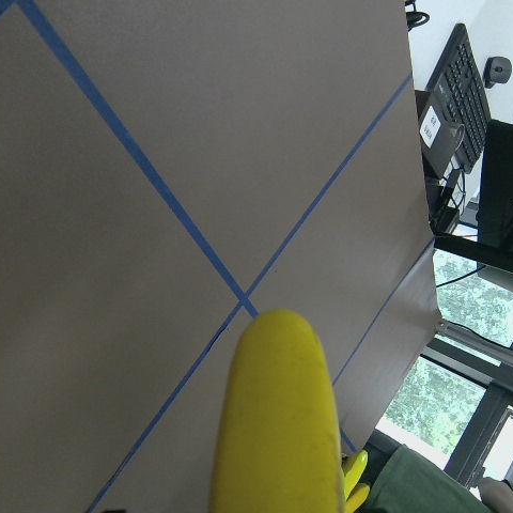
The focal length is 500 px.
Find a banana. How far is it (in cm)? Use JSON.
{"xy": [277, 459], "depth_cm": 14.7}
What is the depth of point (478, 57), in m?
1.106
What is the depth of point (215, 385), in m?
0.612
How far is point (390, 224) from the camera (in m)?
0.816
